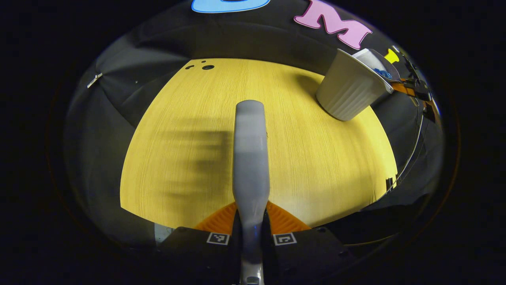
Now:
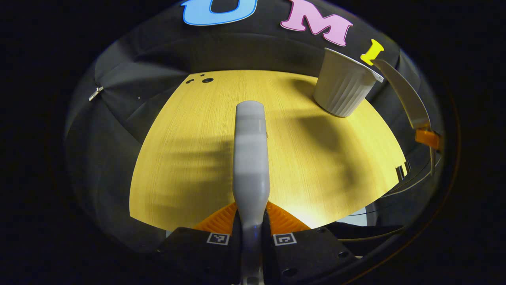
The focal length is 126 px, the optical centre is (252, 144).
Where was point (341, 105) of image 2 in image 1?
[344, 109]
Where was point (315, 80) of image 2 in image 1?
[321, 78]
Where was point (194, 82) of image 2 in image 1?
[194, 68]
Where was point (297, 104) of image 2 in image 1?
[298, 101]
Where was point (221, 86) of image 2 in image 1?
[222, 74]
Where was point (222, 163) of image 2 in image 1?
[215, 157]
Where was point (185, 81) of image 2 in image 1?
[185, 67]
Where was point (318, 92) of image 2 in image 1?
[322, 91]
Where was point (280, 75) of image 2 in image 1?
[284, 69]
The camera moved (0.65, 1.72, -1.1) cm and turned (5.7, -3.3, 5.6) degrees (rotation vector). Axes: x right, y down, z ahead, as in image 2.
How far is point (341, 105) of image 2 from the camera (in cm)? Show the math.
Match in image 1: (344, 109)
Lens distortion: too large to triangulate
Estimated depth: about 32.5 cm
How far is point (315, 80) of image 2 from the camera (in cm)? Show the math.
Match in image 1: (321, 78)
Lens distortion: too large to triangulate
Estimated depth: about 54.6 cm
